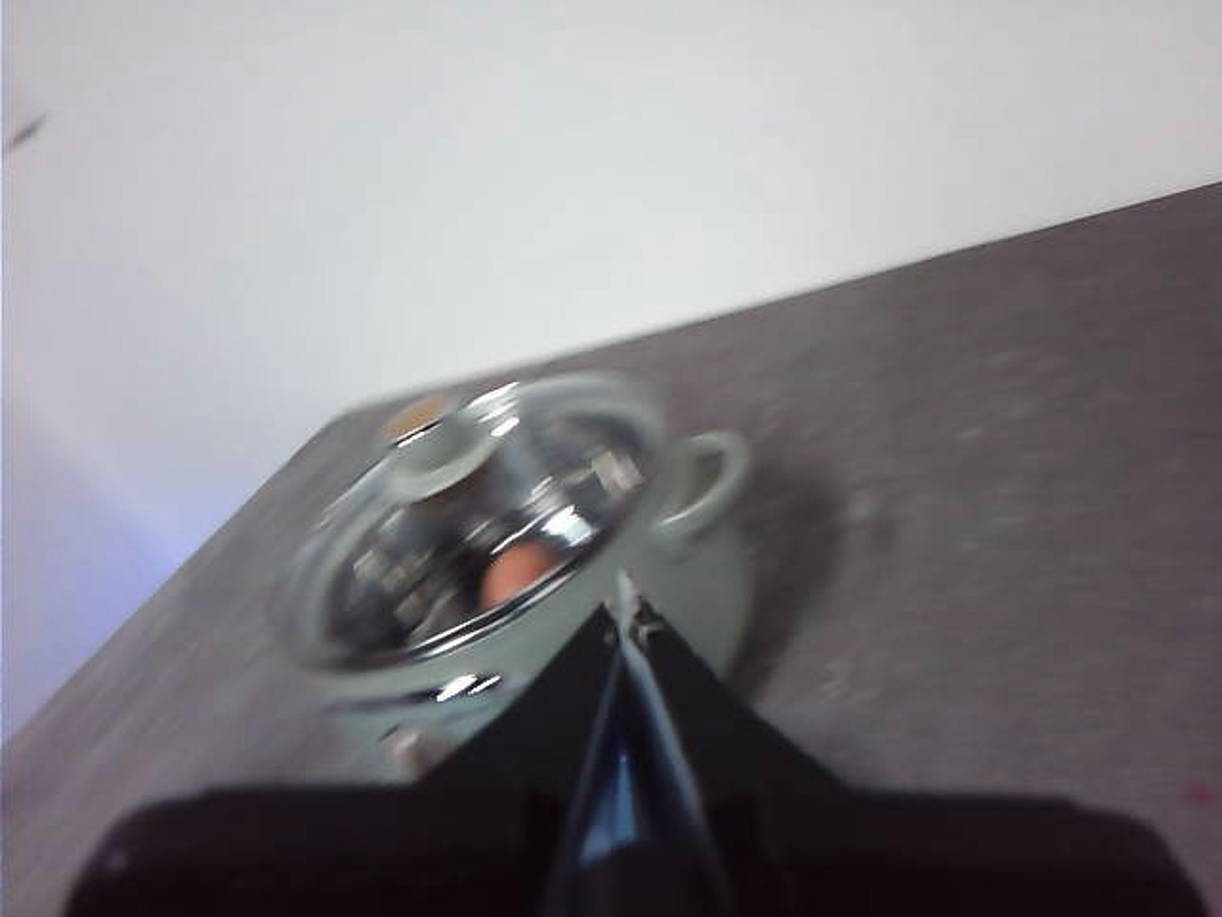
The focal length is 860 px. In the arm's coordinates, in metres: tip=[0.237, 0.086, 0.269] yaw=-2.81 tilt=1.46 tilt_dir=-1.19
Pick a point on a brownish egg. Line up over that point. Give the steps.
Brownish egg: pixel (508, 572)
Where the gripper would land: below the image
Offset right in the image: about -0.138 m
Offset up in the image: about 0.297 m
Image right, in the arm's axes = (cos(yaw), sin(yaw)) = (cos(-2.81), sin(-2.81)) = (-0.946, -0.326)
Image up, in the arm's axes = (-sin(yaw), cos(yaw)) = (0.326, -0.946)
Move = offset right * image right + offset up * image up = -0.138 * (-0.946, -0.326) + 0.297 * (0.326, -0.946) = (0.227, -0.236) m
New position = tip + move = (0.237, 0.086) + (0.227, -0.236) = (0.464, -0.150) m
Distance to move = sqrt(0.227^2 + (-0.236)^2) = 0.327 m
Lined up before the move (within 0.02 m)? 0.327 >= 0.02, so no
